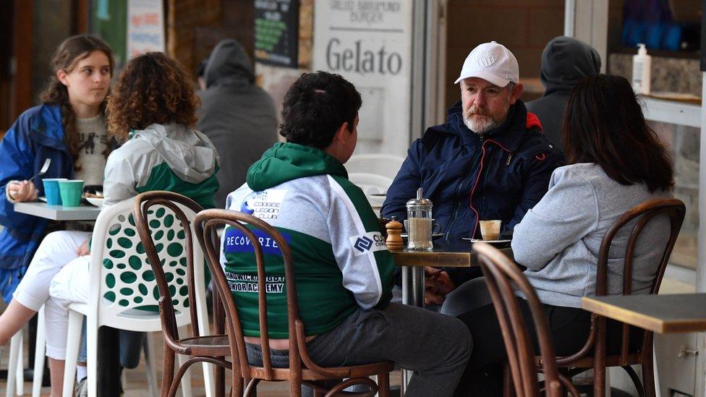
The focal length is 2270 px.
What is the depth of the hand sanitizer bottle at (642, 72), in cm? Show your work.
Edges: (642, 43), (640, 94)
Actual size ≈ 23.3 cm
Size in the image = sqrt((642 - 640)^2 + (94 - 43)^2) = 51 px
Depth = focal length * actual size / size in the image = 2270 * 23.3 / 51 = 1037.1 cm
